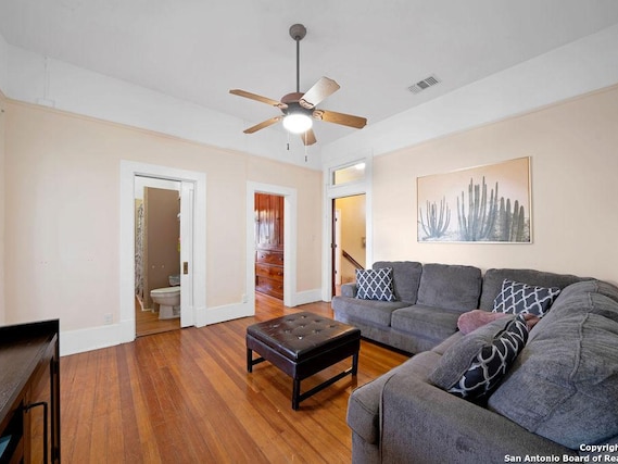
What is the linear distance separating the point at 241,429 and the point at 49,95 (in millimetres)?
3688

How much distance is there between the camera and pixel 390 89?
3322 millimetres

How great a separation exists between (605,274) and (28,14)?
559cm

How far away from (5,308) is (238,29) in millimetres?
3430

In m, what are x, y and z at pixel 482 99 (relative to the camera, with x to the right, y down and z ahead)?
(2.06, -1.58, 3.13)

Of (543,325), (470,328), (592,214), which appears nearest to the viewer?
(543,325)

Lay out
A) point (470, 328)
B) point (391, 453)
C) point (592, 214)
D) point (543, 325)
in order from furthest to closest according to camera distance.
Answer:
point (592, 214) > point (470, 328) > point (543, 325) > point (391, 453)

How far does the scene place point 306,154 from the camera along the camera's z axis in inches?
192

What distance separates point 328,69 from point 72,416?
3822 millimetres

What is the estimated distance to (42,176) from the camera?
2633mm

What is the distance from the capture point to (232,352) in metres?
2.85

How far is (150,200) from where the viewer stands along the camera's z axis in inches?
166

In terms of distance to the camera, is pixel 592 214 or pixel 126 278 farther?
pixel 126 278

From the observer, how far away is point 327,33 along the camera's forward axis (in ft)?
7.83

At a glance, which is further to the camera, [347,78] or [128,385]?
[347,78]

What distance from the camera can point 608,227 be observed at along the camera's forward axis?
8.04ft

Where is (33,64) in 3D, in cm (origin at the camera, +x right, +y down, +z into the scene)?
(-281, -170, 257)

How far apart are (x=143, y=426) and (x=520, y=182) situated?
408cm

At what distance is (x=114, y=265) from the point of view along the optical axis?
304 cm

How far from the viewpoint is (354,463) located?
1264 mm

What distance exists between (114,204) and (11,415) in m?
2.80

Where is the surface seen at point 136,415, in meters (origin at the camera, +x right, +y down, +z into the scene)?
(-1.24, 1.31, 1.83)

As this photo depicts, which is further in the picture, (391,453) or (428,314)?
(428,314)
